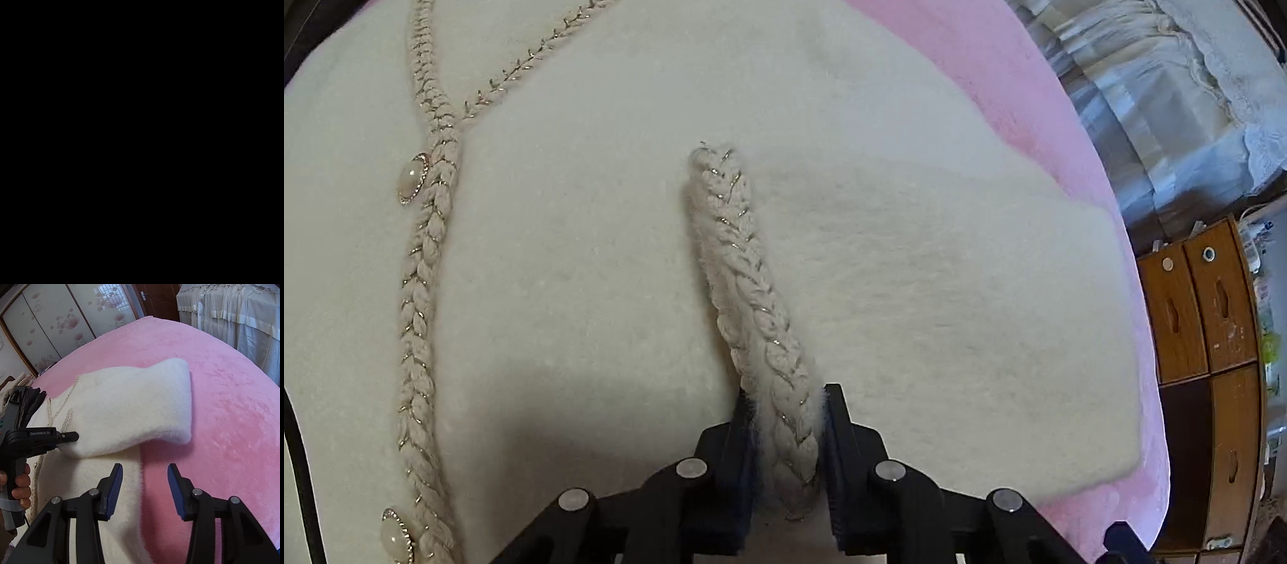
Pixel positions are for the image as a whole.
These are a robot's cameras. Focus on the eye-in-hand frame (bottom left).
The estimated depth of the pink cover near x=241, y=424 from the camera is 6 inches.
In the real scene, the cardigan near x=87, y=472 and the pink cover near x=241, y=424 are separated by 10 inches, point to point.
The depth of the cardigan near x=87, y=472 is 8 inches.
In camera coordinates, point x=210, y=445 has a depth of 6 inches.
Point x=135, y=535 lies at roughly 4 inches from the camera.
